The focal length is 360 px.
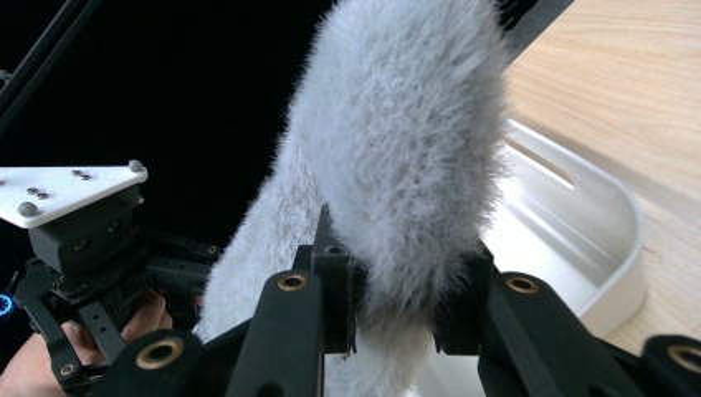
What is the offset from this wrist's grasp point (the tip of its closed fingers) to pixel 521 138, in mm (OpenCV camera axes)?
(102, -46, 119)

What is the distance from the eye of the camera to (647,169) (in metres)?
0.256

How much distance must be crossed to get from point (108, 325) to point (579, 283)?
0.969 feet

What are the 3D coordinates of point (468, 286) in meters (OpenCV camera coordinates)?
(0.025, 0.019, 0.076)

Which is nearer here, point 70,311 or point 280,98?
point 70,311

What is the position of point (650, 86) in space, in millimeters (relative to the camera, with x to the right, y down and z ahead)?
(239, -89, 284)

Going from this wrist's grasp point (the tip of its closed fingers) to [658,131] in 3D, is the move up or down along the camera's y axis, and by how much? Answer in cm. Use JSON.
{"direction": "up", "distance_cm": 5.6}

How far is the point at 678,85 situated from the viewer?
27.2 cm

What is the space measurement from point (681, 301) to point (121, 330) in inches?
13.49

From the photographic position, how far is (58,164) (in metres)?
0.762

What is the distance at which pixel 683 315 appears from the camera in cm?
20.7

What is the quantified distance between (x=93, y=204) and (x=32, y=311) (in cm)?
6.2

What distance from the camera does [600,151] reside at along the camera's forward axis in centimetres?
28.3

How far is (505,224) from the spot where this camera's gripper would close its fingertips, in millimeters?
228

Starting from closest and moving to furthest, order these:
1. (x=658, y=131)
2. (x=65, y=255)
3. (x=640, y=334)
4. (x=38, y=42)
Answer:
(x=65, y=255), (x=640, y=334), (x=658, y=131), (x=38, y=42)

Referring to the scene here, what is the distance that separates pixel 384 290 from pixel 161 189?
0.910 m

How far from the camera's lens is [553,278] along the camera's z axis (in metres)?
0.261

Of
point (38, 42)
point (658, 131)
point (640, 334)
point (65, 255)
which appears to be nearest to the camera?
point (65, 255)

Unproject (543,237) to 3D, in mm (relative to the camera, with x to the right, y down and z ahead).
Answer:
(151, 30, 279)

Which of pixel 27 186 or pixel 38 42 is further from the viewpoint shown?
pixel 38 42

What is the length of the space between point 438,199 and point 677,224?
9.80 inches

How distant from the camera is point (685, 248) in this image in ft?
0.724

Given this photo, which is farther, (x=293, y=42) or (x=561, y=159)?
(x=293, y=42)

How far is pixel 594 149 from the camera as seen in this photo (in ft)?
0.944

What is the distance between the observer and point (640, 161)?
0.262m

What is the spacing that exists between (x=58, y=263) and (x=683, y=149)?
39.8 centimetres

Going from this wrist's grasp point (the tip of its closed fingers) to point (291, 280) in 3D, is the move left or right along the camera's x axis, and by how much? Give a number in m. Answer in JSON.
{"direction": "left", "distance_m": 0.020}
